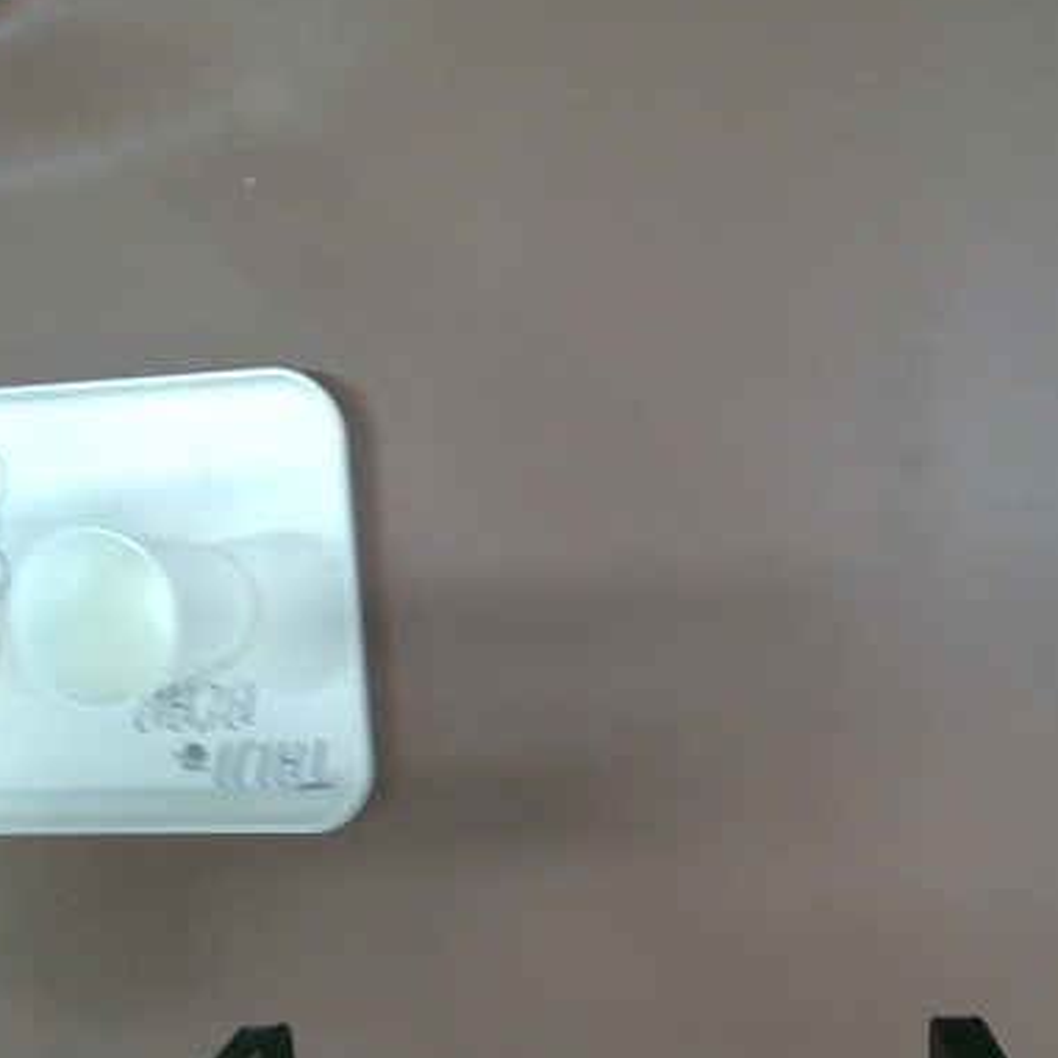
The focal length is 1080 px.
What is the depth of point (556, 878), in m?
0.52
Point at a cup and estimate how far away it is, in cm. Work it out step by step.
Position in the image: (118, 617)
Edge pixels: (131, 537), (131, 701)
Apparent size = 701 - 537 = 164 px
Physical size ~ 7.0 cm
Depth = focal length * physical size / apparent size = 1080 * 7.0 / 164 = 46.1 cm
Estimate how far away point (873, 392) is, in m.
0.47
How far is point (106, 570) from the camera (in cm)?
46.8
